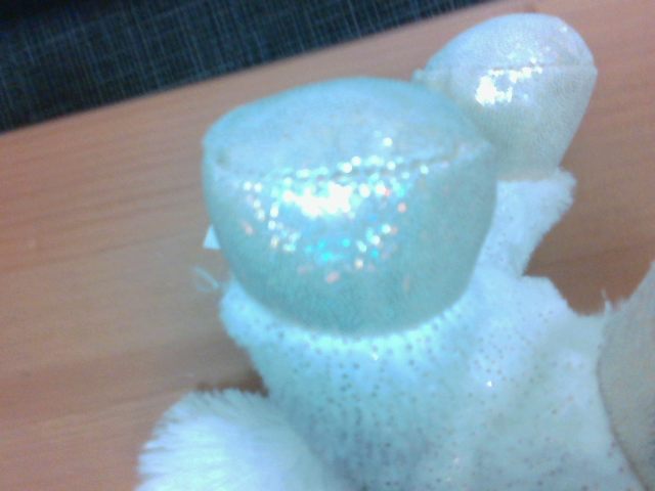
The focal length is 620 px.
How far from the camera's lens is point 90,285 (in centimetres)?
24.8

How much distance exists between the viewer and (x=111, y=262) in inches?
9.71

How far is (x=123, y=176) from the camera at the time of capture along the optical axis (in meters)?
0.25

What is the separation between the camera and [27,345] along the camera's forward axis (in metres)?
0.25

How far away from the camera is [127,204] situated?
0.25 metres
